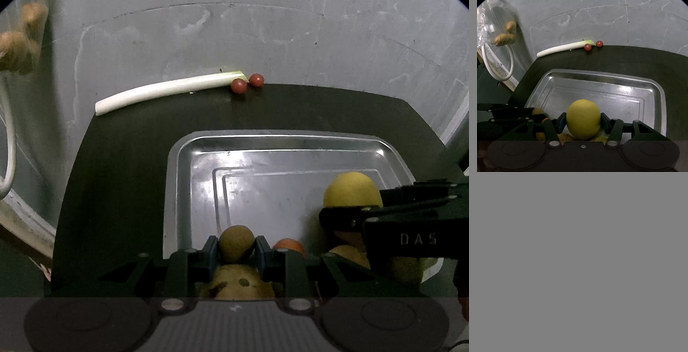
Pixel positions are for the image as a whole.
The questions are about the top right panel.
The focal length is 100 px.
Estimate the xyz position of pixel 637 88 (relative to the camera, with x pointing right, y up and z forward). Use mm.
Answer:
(110, 5, 186)

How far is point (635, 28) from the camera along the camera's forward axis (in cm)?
22.2

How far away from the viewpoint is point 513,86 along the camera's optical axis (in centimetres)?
52.2

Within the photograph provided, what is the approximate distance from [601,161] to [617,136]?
2.9cm

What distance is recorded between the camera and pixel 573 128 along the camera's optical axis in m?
0.122

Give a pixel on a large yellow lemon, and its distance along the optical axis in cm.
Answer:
(583, 119), 12.0 cm

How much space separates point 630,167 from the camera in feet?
0.109

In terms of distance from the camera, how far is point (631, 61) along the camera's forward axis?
23.8cm

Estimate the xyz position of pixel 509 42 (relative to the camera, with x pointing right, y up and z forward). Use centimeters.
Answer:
(-30.5, 19.7, 27.6)

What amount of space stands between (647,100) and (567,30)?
1.048ft

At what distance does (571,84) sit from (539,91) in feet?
0.301

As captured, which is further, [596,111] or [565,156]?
[596,111]

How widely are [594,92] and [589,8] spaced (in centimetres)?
24.2

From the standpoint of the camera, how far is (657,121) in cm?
13.6

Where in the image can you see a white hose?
[511, 63]

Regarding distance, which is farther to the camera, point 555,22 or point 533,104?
point 555,22

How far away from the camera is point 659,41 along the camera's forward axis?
0.219 meters

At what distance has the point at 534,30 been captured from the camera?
0.308 meters

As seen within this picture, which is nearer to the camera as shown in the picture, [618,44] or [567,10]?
[567,10]

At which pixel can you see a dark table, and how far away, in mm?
(622,60), 248 mm

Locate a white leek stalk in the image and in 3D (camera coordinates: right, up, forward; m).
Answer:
(565, 48), at (-0.071, 0.159, 0.336)
